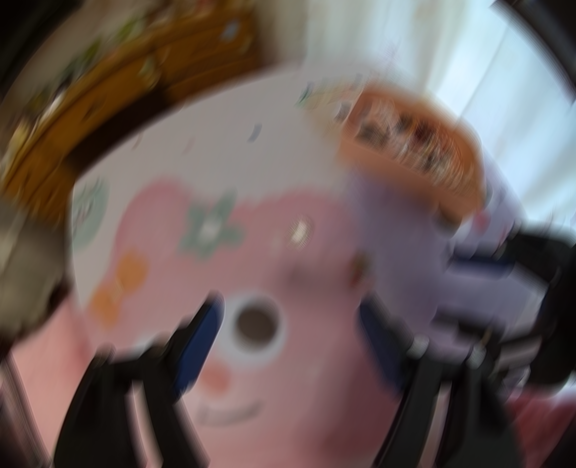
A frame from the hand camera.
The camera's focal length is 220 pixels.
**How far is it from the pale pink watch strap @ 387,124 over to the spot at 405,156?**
The Euclidean distance from the pale pink watch strap @ 387,124 to the spot at 405,156 measures 5.4 cm.

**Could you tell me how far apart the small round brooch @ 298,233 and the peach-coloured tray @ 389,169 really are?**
The Euclidean distance from the small round brooch @ 298,233 to the peach-coloured tray @ 389,169 measures 11.9 cm.

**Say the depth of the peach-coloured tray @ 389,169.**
The peach-coloured tray @ 389,169 has a depth from the camera of 20.8 cm.

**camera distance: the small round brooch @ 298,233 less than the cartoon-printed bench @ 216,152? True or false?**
True.

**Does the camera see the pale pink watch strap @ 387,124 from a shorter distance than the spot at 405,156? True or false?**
True.

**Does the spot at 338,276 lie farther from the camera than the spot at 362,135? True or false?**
False.

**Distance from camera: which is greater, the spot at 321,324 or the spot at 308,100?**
Of the spot at 321,324 and the spot at 308,100, the more distant from the viewpoint is the spot at 308,100.

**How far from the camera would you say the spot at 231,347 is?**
The camera's distance to the spot at 231,347 comes out to 18.1 cm.

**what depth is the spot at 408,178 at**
By my estimate, the spot at 408,178 is 20.4 cm from the camera.

